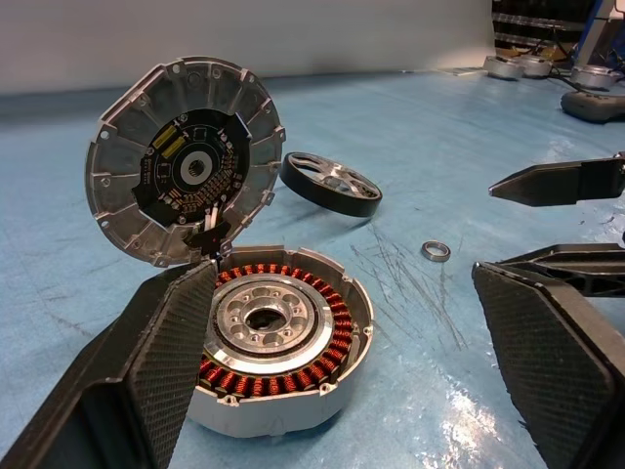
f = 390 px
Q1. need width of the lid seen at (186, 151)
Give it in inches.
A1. 3.5 inches

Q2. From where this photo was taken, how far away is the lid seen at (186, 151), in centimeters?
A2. 16.0 centimeters

